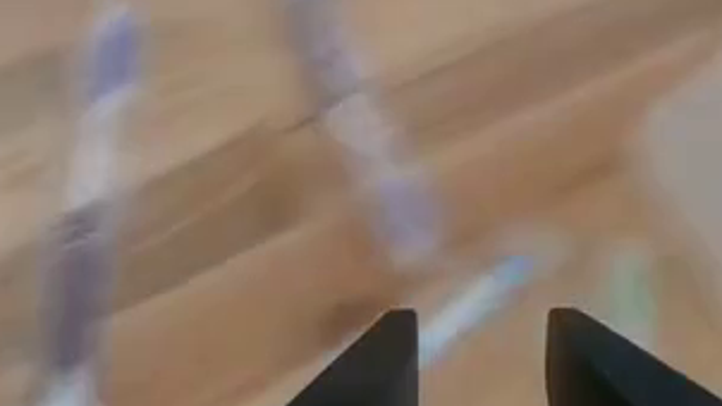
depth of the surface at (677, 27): 394 mm
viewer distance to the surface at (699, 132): 344 mm
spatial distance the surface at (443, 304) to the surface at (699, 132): 153 mm
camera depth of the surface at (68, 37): 265 mm
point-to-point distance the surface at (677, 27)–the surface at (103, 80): 288 mm
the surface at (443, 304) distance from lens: 290 mm
